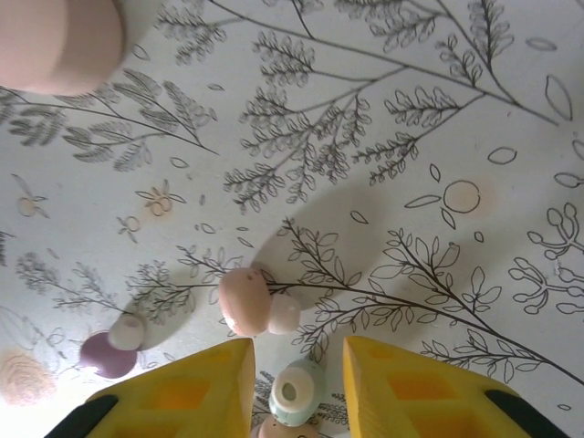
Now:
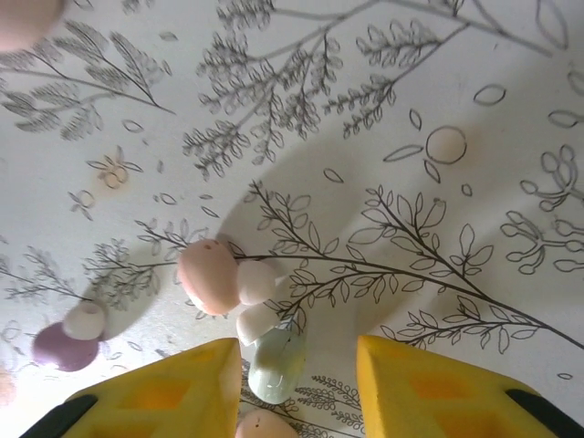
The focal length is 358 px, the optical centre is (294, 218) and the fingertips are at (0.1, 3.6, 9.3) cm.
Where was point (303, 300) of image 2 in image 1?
[326, 325]
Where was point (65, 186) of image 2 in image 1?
[114, 211]
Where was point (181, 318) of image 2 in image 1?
[214, 334]
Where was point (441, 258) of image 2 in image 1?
[453, 295]
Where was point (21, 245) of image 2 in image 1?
[70, 261]
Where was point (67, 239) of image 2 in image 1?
[113, 258]
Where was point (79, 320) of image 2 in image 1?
[122, 332]
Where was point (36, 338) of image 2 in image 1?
[82, 346]
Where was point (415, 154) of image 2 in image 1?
[433, 203]
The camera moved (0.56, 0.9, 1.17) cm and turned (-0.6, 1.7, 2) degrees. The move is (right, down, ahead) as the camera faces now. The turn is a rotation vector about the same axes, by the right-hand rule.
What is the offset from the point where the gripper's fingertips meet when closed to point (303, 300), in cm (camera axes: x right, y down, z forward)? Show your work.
Same point in image 1: (326, 325)
Lens distortion: small
Corrected for the turn = (326, 325) rotated by (0.6, -1.7, -2) degrees = (319, 320)
Disparity in y = 320 - 300 = 20 px
Pixels from centre = 320 - 218 = 102 px
Depth = (focal length * move down - pixels from centre * move ahead) / disparity = (358 * 0.9 - 102 * 1.17) / 20 = (322.2 - 119.34) / 20 = 202.86 / 20 = 10.1 cm
Right of the camera = (x - centre x) * depth / focal length = (303 - 294) * 10.1 / 358 = 0.3 cm
Down from the camera = (y - centre y) * depth / focal length = (300 - 218) * 10.1 / 358 = 2.3 cm
From the fingertips = (right, down, depth) - fingertips = (0.3, 2.3, 10.1) - (0.1, 3.6, 9.3) = (0.2, -1.3, 0.8) cm
Would the fingertips close on that exact spot? maybe
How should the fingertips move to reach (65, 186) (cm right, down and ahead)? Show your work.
Same point in image 1: (114, 211)
Lens distortion: small
Corrected for the turn = (114, 211) rotated by (0.6, -1.7, -2) degrees = (100, 214)
Disparity in x = 100 - 65 = 35 px
Pixels from centre = 100 - 294 = -194 px
Depth = (focal length * move right - pixels from centre * move ahead) / disparity = (358 * 0.56 - (-194) * 1.17) / 35 = (200.48 - (-226.98)) / 35 = 427.46 / 35 = 12.2 cm
Right of the camera = (x - centre x) * depth / focal length = (65 - 294) * 12.2 / 358 = -7.8 cm
Down from the camera = (y - centre y) * depth / focal length = (186 - 218) * 12.2 / 358 = -1.1 cm
From the fingertips = (right, down, depth) - fingertips = (-7.8, -1.1, 12.2) - (0.1, 3.6, 9.3) = (-7.9, -4.7, 2.9) cm
Would the fingertips close on that exact spot? no
